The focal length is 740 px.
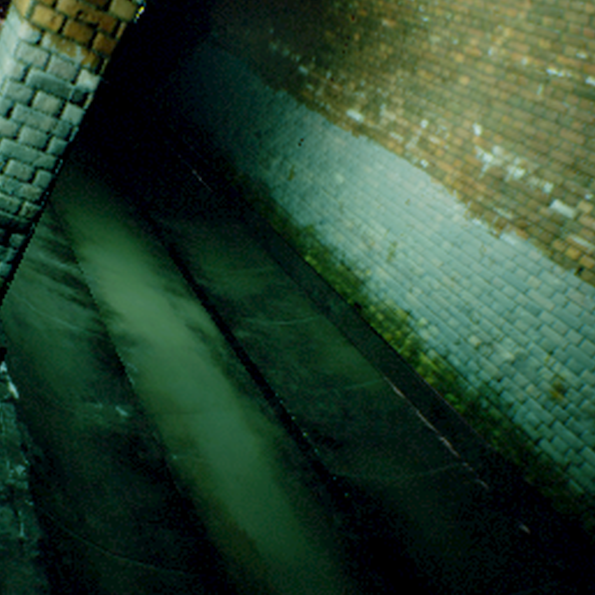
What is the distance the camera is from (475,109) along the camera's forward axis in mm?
7926

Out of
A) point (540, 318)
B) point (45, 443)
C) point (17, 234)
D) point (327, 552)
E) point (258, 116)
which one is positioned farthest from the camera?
point (258, 116)

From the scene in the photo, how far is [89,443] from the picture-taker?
450 cm

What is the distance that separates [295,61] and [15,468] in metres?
8.67

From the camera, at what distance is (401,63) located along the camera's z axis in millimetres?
8950

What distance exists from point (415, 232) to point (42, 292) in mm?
4077

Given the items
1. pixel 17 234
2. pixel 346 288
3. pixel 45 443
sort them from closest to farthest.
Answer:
pixel 17 234, pixel 45 443, pixel 346 288

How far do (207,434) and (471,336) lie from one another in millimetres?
2839

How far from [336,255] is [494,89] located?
99.4 inches

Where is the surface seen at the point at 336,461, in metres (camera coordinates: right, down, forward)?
(0.28, 1.37, 6.32)

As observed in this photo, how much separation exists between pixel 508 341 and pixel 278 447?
229cm

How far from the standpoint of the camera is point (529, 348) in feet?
22.5

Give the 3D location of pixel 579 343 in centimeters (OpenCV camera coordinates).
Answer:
(220, 38, 651)

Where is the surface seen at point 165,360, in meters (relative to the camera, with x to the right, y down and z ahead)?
(-1.22, 0.57, 6.58)

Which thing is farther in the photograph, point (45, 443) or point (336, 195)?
point (336, 195)

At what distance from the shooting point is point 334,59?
1011 centimetres

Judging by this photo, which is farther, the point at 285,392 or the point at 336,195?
the point at 336,195

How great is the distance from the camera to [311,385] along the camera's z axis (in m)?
7.42

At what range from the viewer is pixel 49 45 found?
3.33m

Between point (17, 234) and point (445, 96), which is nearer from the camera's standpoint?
point (17, 234)

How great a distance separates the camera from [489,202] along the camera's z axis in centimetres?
757

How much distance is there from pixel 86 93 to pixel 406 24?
6122mm

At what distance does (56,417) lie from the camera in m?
4.40
